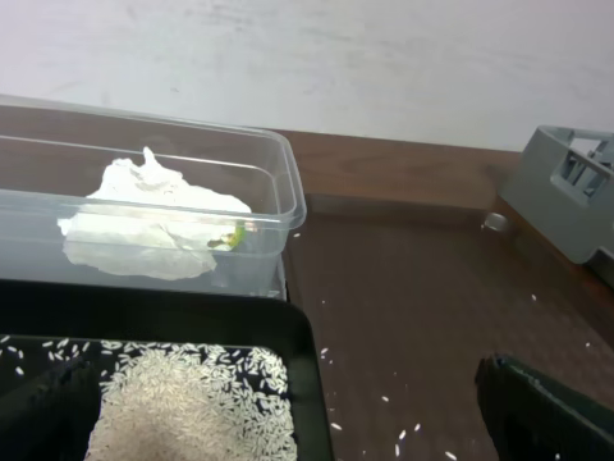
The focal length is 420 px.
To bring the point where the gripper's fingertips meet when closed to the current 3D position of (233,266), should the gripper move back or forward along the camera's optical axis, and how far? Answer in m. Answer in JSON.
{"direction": "forward", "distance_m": 0.169}

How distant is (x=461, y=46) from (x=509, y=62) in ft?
0.305

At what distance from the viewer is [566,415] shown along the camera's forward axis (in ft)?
0.227

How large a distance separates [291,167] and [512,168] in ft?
1.699

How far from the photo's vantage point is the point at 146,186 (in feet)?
1.056

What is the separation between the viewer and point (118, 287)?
251 mm

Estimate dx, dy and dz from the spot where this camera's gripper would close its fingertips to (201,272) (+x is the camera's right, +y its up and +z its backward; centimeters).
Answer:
(-6.2, 0.7, -16.9)

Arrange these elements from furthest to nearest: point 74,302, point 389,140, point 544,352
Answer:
point 389,140 > point 544,352 > point 74,302

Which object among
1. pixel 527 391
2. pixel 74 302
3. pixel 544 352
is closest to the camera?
pixel 527 391

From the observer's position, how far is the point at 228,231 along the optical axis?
247 millimetres

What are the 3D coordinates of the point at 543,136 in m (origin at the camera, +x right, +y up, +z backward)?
(0.293, 0.117, -0.530)

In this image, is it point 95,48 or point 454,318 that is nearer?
point 454,318

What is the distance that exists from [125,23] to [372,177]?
360 mm

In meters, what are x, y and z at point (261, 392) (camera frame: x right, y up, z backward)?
(-0.029, -0.102, -0.261)

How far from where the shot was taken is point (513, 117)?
0.707 metres

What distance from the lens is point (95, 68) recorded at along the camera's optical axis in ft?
1.665

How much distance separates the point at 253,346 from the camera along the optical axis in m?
0.288

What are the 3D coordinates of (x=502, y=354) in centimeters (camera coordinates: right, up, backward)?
(15.4, -9.8, -33.6)

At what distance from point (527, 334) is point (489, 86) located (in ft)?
1.460

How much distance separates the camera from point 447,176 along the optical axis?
606mm

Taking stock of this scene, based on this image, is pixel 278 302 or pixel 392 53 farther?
pixel 392 53

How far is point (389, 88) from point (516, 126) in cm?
25.2

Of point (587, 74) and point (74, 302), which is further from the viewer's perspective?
point (587, 74)

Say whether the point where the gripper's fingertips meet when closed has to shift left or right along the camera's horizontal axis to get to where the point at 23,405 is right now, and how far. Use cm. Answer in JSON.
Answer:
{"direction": "left", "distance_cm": 4.3}

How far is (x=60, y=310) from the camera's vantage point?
25.1cm

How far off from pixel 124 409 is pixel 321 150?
435 millimetres

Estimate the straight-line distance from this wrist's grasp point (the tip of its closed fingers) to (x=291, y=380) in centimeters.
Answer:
18.8
